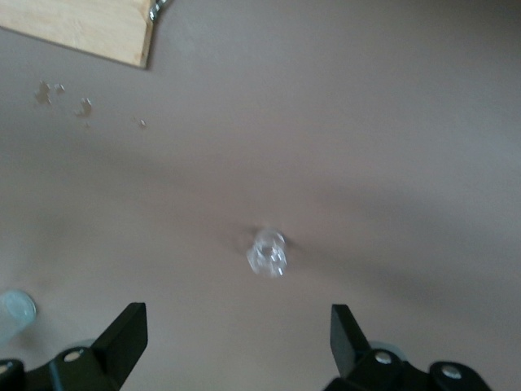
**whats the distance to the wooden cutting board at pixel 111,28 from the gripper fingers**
16.1 inches

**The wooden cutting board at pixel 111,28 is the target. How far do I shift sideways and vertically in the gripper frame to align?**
7.2 inches left, then 9.7 inches up

